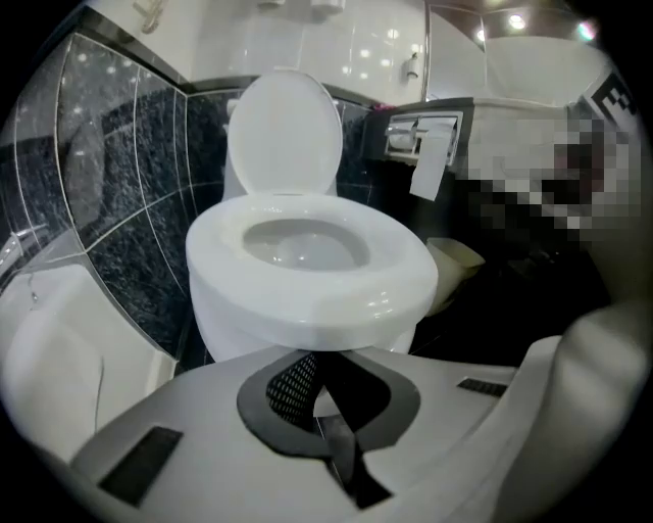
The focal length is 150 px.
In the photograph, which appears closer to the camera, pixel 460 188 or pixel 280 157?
pixel 280 157

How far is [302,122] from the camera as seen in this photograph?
0.390m

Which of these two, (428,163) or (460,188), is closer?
(428,163)

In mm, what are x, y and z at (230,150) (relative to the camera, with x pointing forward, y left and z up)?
(350, 270, 313)

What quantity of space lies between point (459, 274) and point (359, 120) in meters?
0.819

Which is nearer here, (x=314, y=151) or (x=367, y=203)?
(x=314, y=151)

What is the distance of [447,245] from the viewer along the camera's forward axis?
63.4 cm

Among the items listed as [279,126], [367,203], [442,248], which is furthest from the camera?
[367,203]

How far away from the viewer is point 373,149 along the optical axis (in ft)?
2.005

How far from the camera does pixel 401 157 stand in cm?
48.2

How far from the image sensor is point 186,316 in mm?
450

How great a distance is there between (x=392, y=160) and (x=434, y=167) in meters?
0.217

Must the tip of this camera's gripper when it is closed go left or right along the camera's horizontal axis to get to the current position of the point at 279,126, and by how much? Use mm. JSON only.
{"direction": "left", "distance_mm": 144}

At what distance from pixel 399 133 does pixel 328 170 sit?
323 millimetres

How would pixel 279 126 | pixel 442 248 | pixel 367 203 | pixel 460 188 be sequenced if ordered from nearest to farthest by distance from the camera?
pixel 279 126
pixel 460 188
pixel 442 248
pixel 367 203

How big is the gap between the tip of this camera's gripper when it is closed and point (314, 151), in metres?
0.519

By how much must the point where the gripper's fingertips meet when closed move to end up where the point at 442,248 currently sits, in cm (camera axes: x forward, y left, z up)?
(52.6, -56.4, 10.4)

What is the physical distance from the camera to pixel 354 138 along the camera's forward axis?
647mm

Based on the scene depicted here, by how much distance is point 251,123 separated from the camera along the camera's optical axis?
34.2 cm

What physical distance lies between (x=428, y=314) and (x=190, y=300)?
1053 millimetres

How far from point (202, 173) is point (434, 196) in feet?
2.966

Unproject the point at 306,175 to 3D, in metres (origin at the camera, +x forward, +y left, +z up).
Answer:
(0.456, 0.055, 0.269)

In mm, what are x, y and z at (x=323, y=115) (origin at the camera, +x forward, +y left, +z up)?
(397, -1, 469)

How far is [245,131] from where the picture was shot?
0.346 meters

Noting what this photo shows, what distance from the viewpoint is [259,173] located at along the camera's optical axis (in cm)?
40.7

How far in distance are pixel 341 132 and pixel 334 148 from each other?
0.063 m

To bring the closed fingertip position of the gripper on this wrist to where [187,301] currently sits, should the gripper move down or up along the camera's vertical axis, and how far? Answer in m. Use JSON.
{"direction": "down", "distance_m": 0.116}
